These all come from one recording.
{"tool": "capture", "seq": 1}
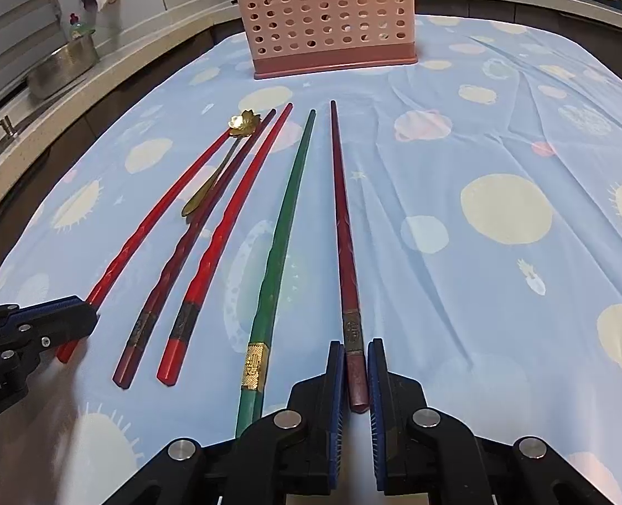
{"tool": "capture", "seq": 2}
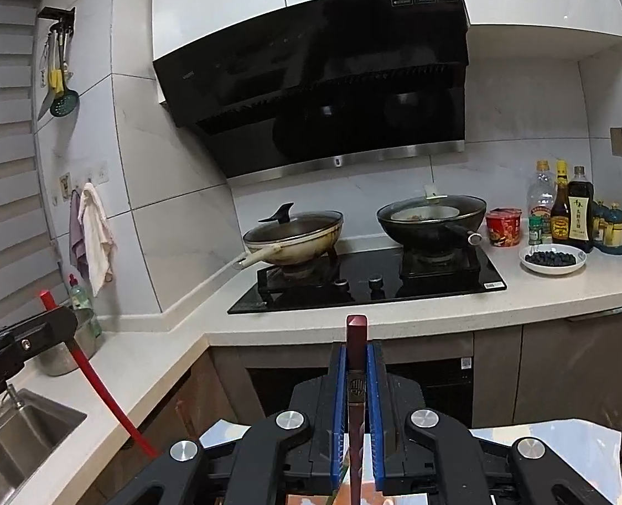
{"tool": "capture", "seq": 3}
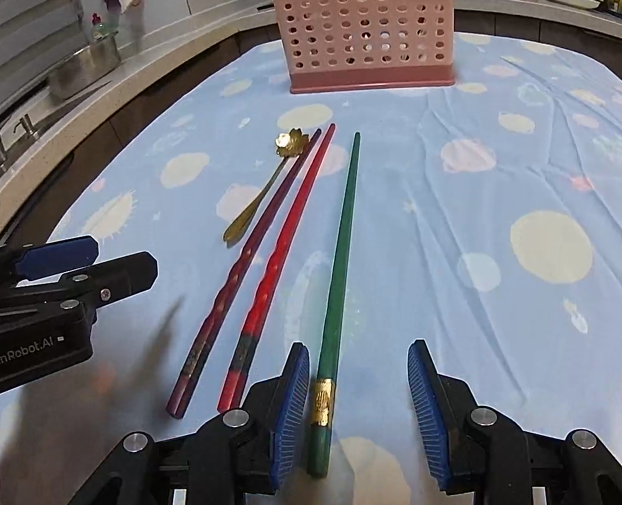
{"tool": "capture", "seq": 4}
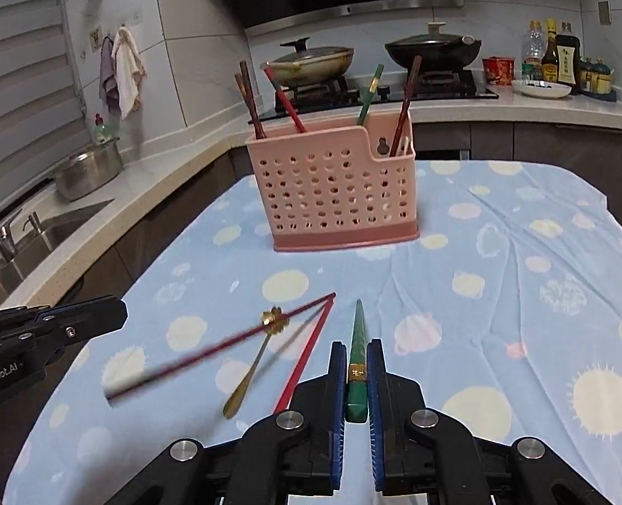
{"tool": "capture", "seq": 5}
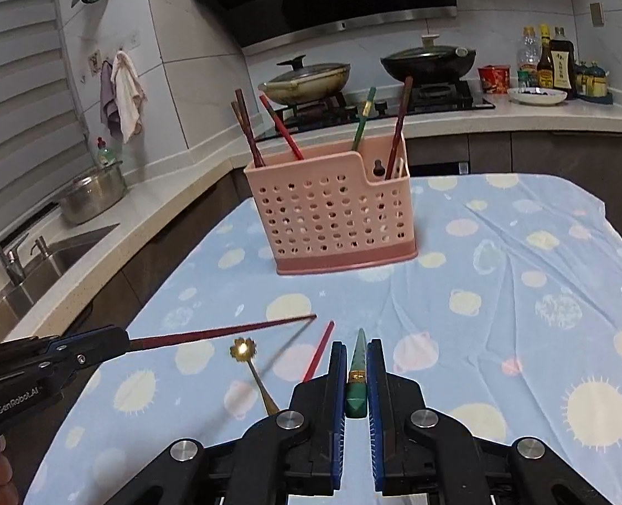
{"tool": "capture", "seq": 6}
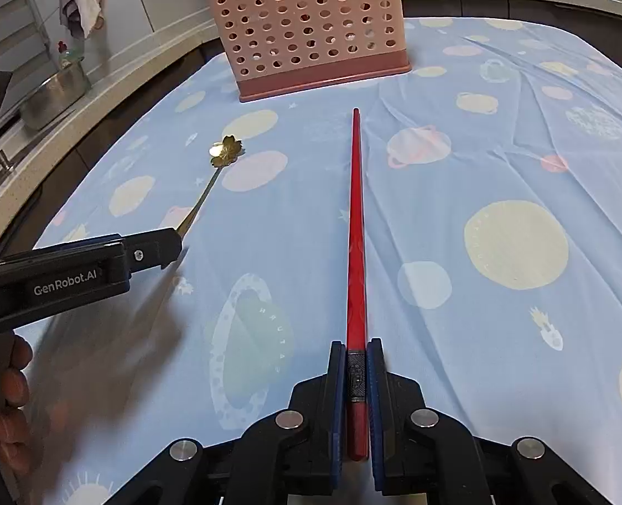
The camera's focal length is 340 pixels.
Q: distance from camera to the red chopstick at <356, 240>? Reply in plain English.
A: Somewhere near 158 mm.
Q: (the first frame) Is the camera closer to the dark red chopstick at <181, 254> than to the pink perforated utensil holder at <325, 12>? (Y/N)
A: Y.
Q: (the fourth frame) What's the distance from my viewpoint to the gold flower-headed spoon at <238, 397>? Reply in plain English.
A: It's 262 mm away.
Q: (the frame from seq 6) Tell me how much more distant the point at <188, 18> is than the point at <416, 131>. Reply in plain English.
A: Roughly 674 mm farther from the camera.
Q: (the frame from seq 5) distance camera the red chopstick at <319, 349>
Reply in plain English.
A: The depth is 320 mm.
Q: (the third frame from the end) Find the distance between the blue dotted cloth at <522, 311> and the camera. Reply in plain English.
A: That's 262 mm.
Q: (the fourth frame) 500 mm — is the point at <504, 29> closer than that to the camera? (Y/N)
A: N.
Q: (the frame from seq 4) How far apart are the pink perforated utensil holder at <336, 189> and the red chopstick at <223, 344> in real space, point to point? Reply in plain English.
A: ~205 mm
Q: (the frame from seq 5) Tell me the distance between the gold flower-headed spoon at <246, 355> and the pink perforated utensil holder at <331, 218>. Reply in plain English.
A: I'd say 179 mm.
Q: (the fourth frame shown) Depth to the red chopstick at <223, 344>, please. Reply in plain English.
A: Roughly 317 mm.
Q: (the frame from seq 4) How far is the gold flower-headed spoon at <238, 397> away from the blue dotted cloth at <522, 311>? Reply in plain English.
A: I'd say 259 mm.
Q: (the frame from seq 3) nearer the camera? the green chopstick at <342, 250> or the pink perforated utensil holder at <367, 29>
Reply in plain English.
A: the green chopstick
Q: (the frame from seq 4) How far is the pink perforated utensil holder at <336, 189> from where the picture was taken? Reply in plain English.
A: Depth: 381 mm.
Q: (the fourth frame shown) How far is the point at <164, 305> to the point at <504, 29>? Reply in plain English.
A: Just about 1457 mm.
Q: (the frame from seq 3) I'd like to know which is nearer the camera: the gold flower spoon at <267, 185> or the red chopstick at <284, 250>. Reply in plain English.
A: Pretty sure it's the red chopstick.
